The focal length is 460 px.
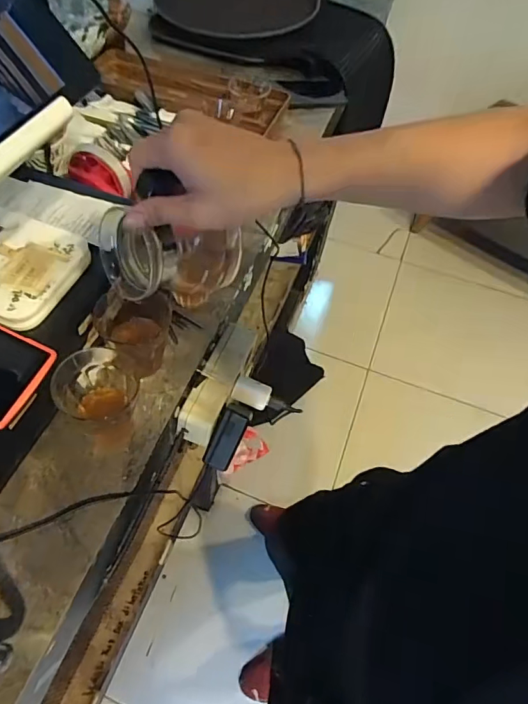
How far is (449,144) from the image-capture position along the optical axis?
0.363 m

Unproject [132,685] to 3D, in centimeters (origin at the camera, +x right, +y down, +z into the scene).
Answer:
(-31.1, 79.4, 101.2)

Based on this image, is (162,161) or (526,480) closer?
(162,161)

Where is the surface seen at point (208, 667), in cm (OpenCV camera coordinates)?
(-13.7, 77.2, 106.1)

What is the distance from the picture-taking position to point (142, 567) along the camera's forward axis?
0.777 meters

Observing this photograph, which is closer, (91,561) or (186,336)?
(91,561)

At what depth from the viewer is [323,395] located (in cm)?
159.4

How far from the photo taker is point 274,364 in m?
1.516

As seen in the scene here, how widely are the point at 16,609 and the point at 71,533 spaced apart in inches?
2.84

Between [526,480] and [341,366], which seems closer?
[526,480]

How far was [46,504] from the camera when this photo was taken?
1.331 ft

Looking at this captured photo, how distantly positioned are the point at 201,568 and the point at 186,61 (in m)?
1.171

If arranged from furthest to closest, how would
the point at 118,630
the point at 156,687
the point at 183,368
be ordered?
the point at 156,687 → the point at 118,630 → the point at 183,368

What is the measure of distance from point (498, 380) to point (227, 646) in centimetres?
115.9

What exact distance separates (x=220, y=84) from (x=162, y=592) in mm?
1138

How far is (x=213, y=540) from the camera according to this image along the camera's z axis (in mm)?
1208

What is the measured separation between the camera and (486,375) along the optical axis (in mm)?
1582

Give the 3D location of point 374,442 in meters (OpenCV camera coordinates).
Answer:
(0.361, 0.307, 1.560)

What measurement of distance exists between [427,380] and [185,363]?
4.151ft

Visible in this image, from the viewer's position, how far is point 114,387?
46.4 centimetres

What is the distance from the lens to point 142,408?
48.1 cm

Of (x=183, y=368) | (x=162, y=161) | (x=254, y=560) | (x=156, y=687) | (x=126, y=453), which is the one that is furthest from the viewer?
(x=254, y=560)
